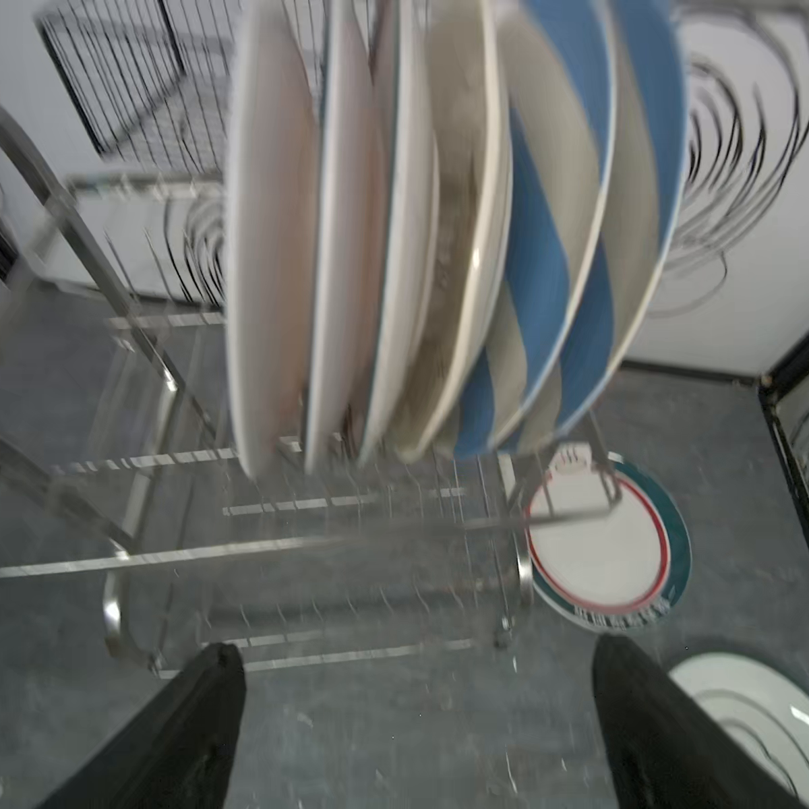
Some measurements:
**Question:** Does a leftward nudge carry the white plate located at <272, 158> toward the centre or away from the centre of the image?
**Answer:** away from the centre

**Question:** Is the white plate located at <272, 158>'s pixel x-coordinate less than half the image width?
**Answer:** yes

